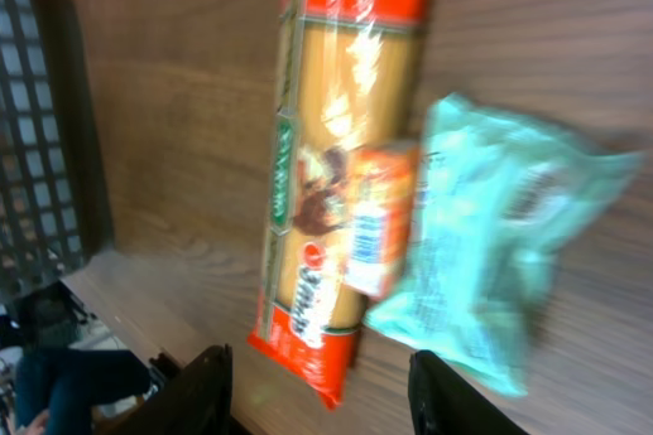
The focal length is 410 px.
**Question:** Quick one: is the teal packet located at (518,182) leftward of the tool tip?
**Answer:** no

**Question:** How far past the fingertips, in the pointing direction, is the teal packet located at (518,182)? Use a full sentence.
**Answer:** The teal packet located at (518,182) lies ahead of the gripper tips, along the gripper axis, by 8.9cm.

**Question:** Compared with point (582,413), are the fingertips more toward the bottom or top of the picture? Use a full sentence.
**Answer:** The fingertips are nearer the top of the picture than point (582,413).

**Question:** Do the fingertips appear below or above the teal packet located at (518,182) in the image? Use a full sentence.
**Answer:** The fingertips appear below the teal packet located at (518,182) in the image.

